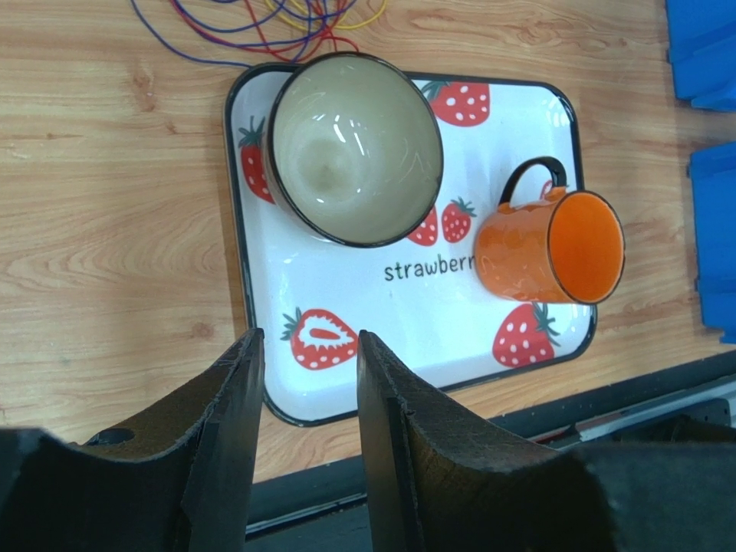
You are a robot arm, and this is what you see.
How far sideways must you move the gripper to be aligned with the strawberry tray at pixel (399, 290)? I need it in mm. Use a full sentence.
The left/right gap between the gripper fingers and the strawberry tray measures 71mm to the right.
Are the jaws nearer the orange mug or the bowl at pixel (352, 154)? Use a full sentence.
Of the orange mug and the bowl, the fingers are closer to the bowl.
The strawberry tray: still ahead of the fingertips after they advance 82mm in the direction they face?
Yep.
